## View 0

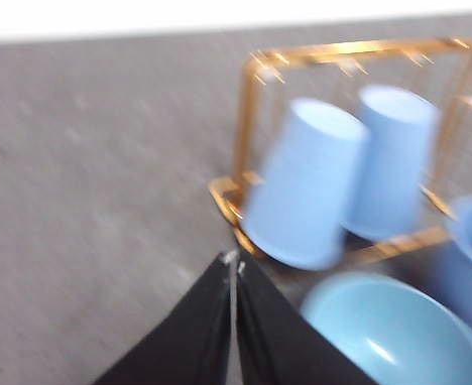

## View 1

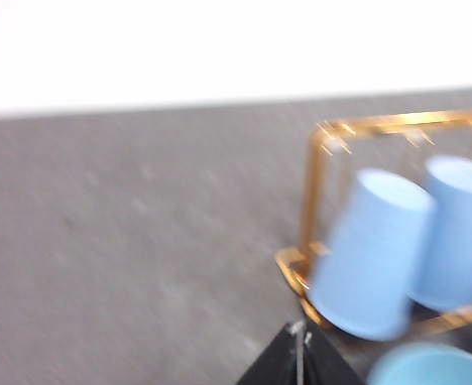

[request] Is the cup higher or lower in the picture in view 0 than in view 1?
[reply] higher
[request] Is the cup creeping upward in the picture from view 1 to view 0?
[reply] yes
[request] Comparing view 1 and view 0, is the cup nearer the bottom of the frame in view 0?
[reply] no
